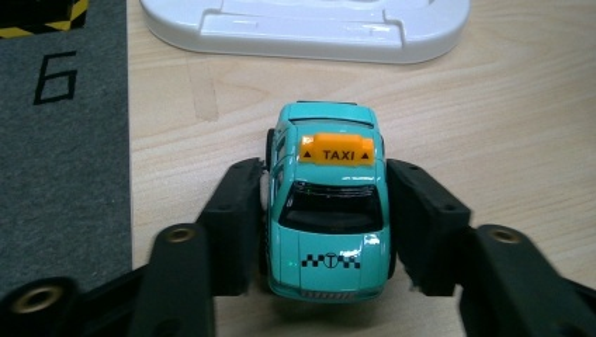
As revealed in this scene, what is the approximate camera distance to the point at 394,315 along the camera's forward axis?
0.316 feet

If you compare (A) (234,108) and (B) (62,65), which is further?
(B) (62,65)

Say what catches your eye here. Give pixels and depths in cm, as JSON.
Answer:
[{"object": "white plastic lid", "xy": [309, 27], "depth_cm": 14.3}, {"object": "pale wooden table", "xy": [506, 127], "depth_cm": 13.2}]

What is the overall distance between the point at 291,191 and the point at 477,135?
0.096 meters

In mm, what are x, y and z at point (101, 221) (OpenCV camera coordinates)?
(-469, 129, 728)

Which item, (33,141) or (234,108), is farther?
(33,141)

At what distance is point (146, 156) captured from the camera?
0.119 meters

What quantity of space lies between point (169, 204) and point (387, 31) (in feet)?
0.401

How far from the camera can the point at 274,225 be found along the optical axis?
78 mm

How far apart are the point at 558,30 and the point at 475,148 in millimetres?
99

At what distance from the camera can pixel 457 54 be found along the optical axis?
151 mm

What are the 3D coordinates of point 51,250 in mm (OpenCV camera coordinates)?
(-565, 191, 695)

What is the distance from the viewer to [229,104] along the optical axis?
0.435 feet

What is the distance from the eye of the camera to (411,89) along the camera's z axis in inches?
5.51

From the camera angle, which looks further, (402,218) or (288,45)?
(288,45)

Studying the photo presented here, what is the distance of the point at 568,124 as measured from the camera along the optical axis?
0.440 feet

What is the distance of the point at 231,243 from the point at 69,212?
2.824 feet

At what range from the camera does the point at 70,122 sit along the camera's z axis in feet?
2.798
